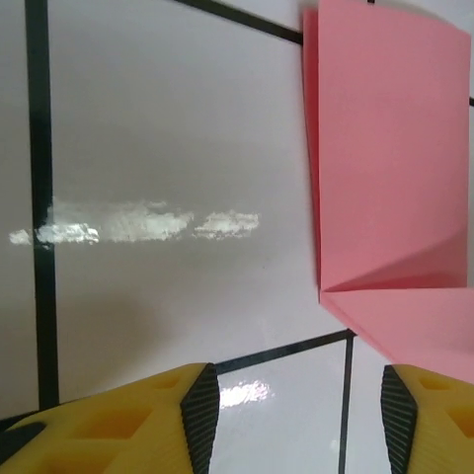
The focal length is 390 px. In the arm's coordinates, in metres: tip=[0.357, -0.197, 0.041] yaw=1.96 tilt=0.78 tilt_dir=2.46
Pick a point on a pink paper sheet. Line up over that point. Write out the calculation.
Pink paper sheet: pixel (387, 71)
Going straight down, the gripper lands at: (232, 344)
Offset right in the picture ≈ 0.068 m
Offset up in the picture ≈ 0.090 m
Picture right, in the arm's axes = (cos(yaw), sin(yaw)) = (cos(1.96), sin(1.96)) = (-0.379, 0.925)
Picture up, in the arm's axes = (-sin(yaw), cos(yaw)) = (-0.925, -0.379)
Move = offset right × picture right + offset up × picture up = 0.068 × (-0.379, 0.925) + 0.090 × (-0.925, -0.379) = (-0.109, 0.029) m
Target = tip + move = (0.357, -0.197) + (-0.109, 0.029) = (0.248, -0.168) m
Distance to move = √((-0.109)² + 0.029²) = 0.113 m
Lined up before moving (within 0.02 m)? 0.113 ≥ 0.02, so no
